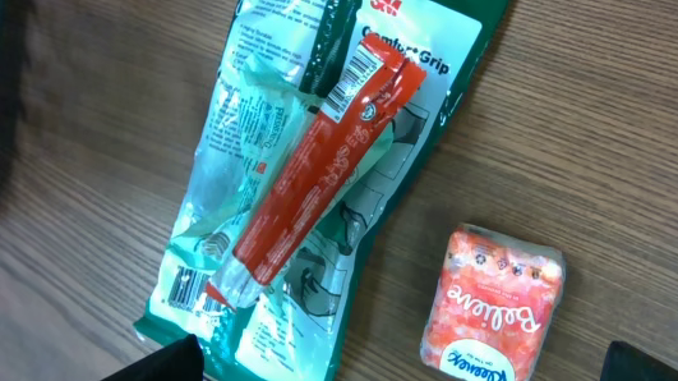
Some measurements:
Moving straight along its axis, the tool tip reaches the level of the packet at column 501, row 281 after 87 mm.
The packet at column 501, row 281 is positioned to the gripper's right.
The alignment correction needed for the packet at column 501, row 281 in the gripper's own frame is 45 mm right and 38 mm down.
